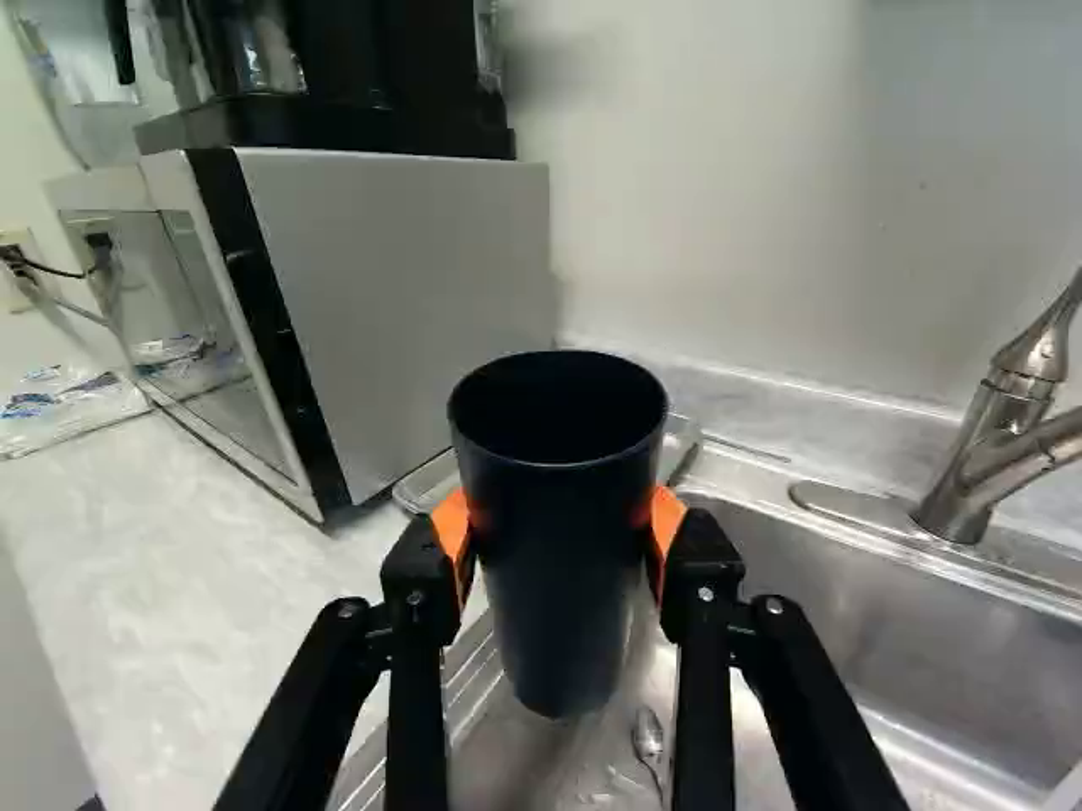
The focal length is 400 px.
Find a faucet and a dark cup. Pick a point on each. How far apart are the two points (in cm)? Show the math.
Faucet: pixel (1008, 446), depth ≈ 29.7 cm
Dark cup: pixel (558, 431), depth ≈ 18.8 cm
Gap in the image plane ≈ 34.4 cm
Depth gap = 29.7 - 18.8 = 10.9 cm
Straight-line distance = sqrt(gap in the image plane^2 + depth gap^2) = sqrt(34.4^2 + 10.9^2) = 36.1 cm
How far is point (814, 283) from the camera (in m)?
0.438
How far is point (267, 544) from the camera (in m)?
0.387
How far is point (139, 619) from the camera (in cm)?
32.2
